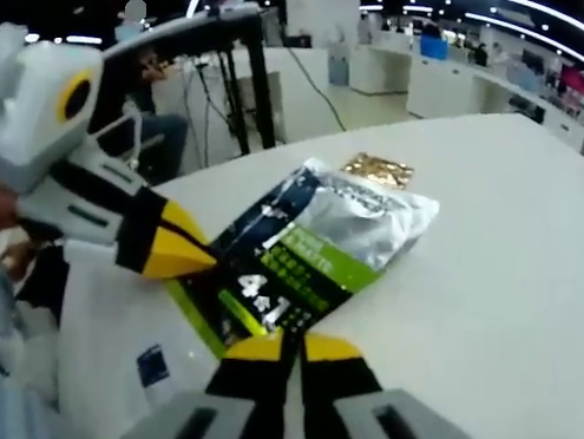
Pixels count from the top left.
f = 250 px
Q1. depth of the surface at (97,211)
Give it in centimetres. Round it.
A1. 10cm

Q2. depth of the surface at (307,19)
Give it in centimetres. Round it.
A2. 296cm

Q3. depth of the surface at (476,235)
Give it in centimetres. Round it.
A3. 16cm

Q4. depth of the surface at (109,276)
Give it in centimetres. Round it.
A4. 16cm

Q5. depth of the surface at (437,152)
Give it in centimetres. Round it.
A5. 26cm

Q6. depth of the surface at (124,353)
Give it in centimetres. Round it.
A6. 11cm

